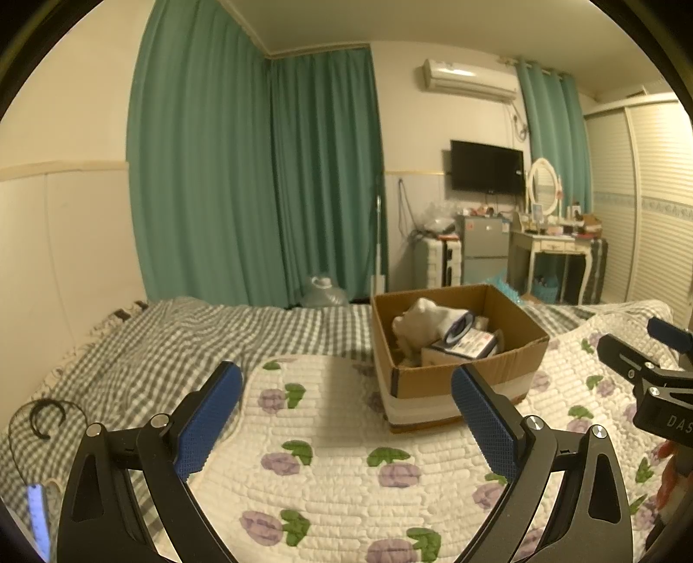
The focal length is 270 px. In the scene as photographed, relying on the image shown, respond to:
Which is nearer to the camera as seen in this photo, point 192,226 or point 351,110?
point 192,226

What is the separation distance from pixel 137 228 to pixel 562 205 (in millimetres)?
2973

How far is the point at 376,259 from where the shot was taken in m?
2.19

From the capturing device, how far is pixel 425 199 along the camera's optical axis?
2.01 metres

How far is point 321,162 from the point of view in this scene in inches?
79.84

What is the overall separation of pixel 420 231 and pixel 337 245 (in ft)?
2.30

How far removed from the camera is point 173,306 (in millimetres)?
619

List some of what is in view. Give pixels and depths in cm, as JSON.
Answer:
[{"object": "quilt", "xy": [347, 468], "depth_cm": 25.8}, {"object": "cardboard box", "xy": [426, 383], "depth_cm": 25.6}]

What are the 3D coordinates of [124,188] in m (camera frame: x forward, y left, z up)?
(0.564, 0.667, 0.314)

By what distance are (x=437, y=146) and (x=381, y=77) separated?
0.79 m

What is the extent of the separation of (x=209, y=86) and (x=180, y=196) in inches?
26.97

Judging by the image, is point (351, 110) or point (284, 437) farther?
point (351, 110)

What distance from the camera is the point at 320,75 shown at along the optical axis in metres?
1.77

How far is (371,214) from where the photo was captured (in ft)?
7.09

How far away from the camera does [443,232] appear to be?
1762 millimetres

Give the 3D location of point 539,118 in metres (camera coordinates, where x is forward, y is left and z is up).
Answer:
(1.557, -1.793, 1.584)

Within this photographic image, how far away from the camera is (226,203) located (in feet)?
4.38
